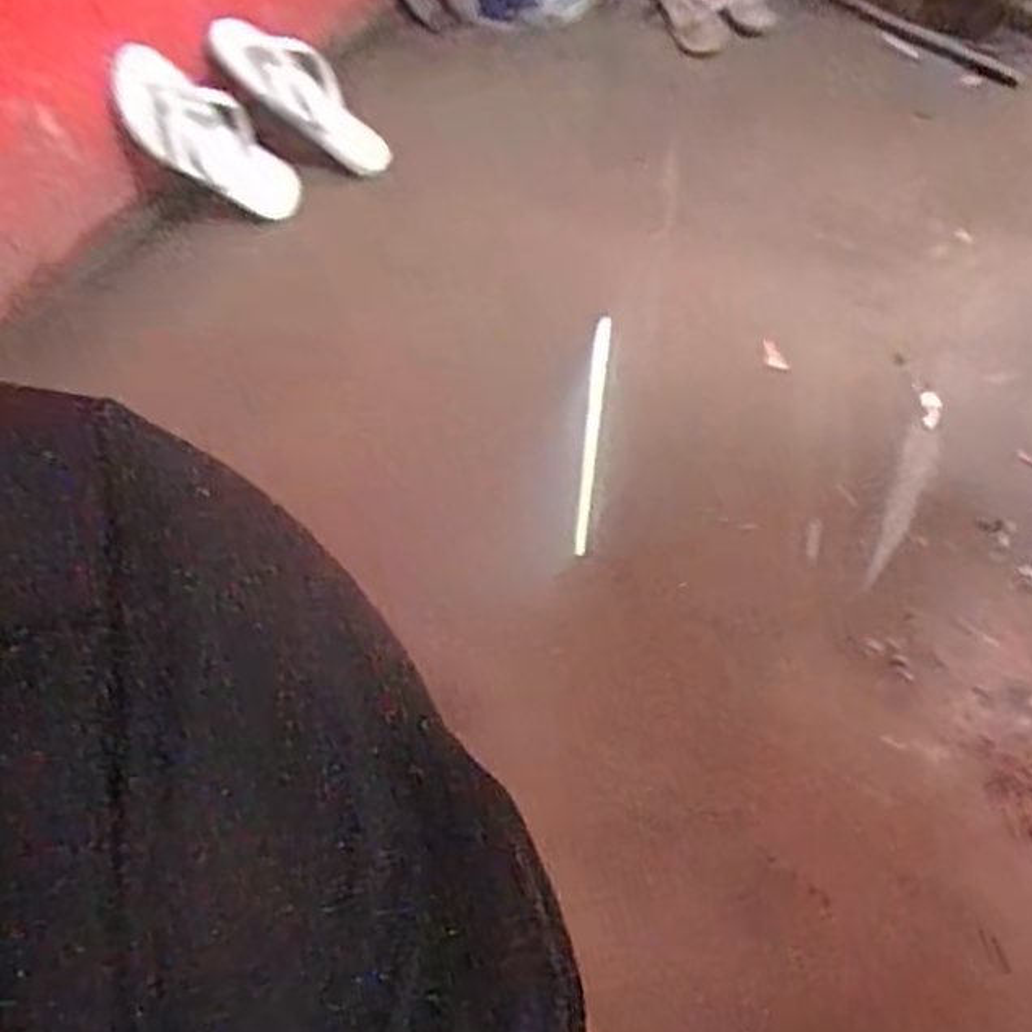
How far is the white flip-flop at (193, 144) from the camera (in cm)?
123.6
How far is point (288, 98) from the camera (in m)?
1.264
